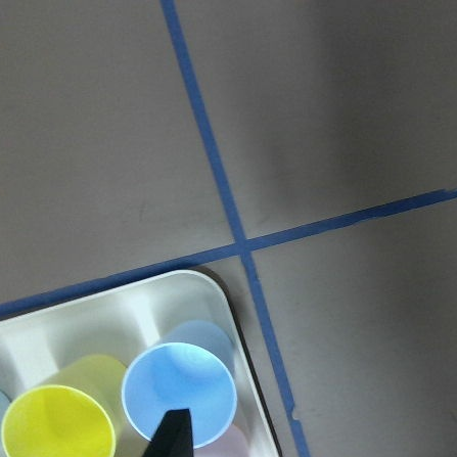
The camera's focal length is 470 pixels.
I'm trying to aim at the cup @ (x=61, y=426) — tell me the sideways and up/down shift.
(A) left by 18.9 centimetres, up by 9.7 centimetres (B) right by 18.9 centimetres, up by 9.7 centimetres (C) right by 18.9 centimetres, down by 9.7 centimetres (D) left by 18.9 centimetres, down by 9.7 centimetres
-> D
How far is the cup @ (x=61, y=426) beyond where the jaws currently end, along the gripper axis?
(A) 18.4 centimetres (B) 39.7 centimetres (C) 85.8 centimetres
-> A
